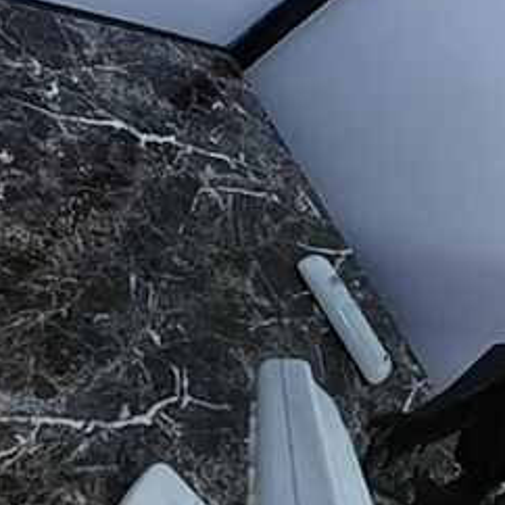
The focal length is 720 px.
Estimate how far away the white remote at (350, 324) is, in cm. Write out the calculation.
Physical size ≈ 14.1 cm
Edges: (309, 257), (384, 378)
Size in pixels = sqrt((384 - 309)^2 + (378 - 257)^2) = 142 px
Depth = focal length * physical size / size in pixels = 720 * 14.1 / 142 = 71.5 cm
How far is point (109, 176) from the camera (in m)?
0.551
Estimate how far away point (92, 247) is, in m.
0.488
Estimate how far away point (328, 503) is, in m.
0.095
